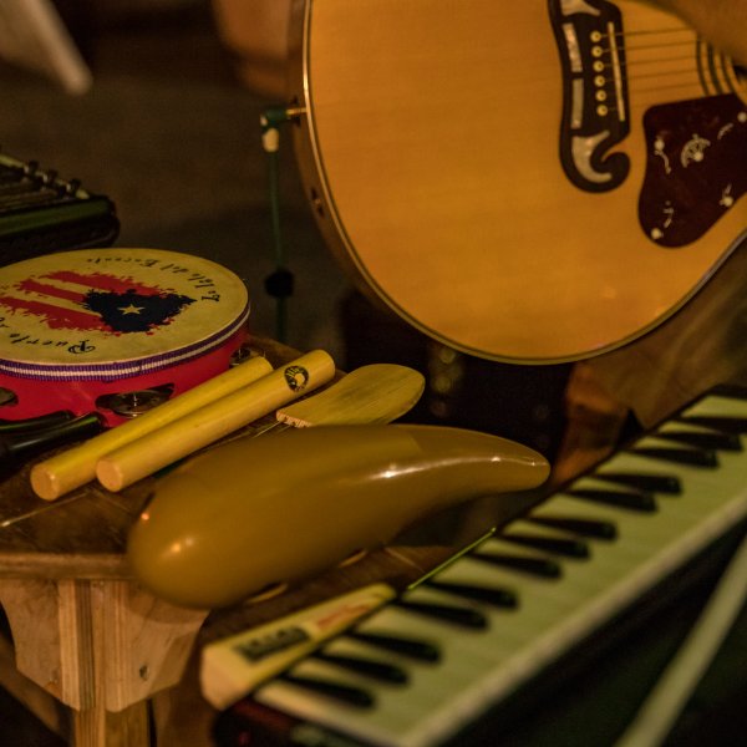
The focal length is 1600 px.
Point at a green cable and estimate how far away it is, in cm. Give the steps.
Location: (280, 272)
Edges: (273, 107), (280, 341)
Size in pixels = √((280 − 273)² + (341 − 107)²) = 234 px
True size ≈ 26.1 cm
Depth = focal length × true size / size in pixels = 1600 × 26.1 / 234 = 178.5 cm
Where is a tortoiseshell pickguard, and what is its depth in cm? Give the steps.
Location: (692, 167)
Edges: (665, 245), (716, 96)
Size in pixels = √((716 − 665)² + (245 − 96)²) = 157 px
True size ≈ 17.0 cm
Depth = focal length × true size / size in pixels = 1600 × 17.0 / 157 = 173.2 cm
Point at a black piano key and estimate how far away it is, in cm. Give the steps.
Location: (365, 666)
Edges: (314, 654), (406, 677)
Size in pixels = √((406 − 314)² + (677 − 654)²) = 95 px
True size ≈ 6.2 cm
Depth = focal length × true size / size in pixels = 1600 × 6.2 / 95 = 104.4 cm
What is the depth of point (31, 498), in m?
1.306
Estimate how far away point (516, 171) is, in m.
1.646
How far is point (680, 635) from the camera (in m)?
1.126
